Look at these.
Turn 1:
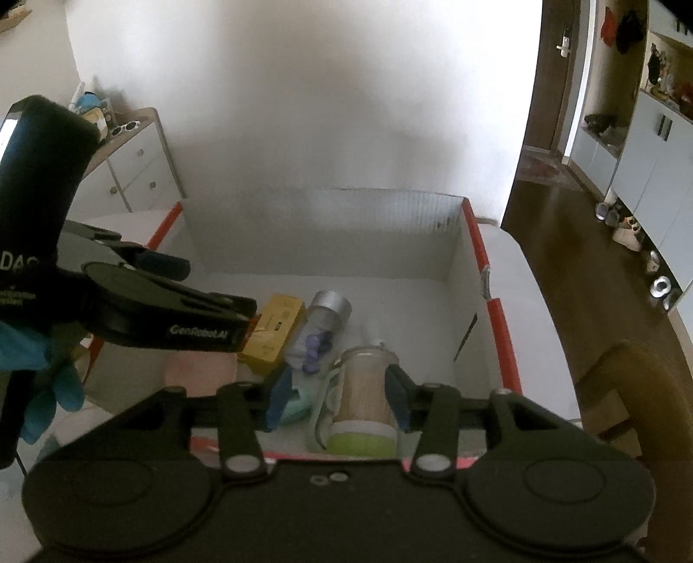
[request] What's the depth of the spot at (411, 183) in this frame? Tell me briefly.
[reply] It's roughly 43.3 in from the lens.
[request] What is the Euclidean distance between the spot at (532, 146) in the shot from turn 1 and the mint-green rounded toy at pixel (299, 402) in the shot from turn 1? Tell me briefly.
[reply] Roughly 118.1 in.
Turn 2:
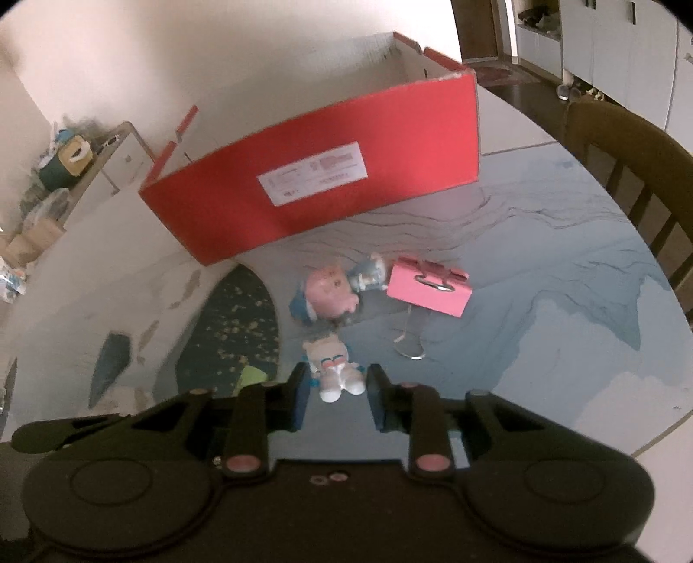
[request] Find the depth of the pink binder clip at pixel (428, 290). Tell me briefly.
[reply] That's 7.5 in.
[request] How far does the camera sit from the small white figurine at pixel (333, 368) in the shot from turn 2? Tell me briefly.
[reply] It's roughly 5.7 in from the lens.
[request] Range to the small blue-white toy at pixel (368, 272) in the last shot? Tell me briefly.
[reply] That's 8.3 in.
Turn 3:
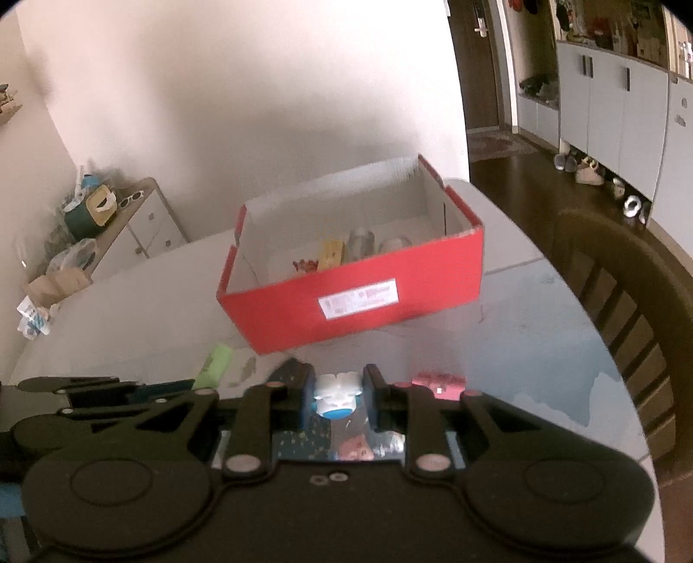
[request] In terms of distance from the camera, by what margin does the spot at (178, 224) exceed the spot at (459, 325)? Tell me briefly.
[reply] Close to 38.1 in.
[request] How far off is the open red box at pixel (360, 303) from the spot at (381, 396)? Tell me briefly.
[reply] Straight line: 9.5 in.
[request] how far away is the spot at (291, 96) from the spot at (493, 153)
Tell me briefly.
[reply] Estimated: 75.2 in.
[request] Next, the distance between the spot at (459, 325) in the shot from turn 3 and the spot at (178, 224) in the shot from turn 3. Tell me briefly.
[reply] I get 53.0 in.
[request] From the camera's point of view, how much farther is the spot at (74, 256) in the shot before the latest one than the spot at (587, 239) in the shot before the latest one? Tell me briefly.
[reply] About 11.8 in further away.
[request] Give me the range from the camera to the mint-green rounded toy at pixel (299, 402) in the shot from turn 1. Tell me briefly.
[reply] Looks like 9.6 in.
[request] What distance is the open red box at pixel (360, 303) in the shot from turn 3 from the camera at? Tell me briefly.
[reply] That's 13.5 in.
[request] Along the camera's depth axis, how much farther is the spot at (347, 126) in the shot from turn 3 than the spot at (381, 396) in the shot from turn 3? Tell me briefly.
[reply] The gap is 40.1 in.
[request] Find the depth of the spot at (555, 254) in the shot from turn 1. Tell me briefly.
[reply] Looks like 57.6 in.
